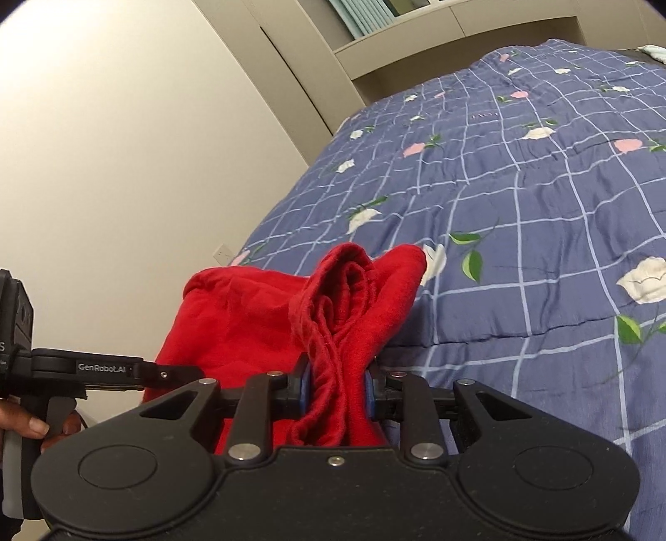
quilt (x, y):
(541, 187)
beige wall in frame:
Yes
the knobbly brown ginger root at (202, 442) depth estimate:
No knobbly brown ginger root visible
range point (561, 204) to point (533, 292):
11.3 cm
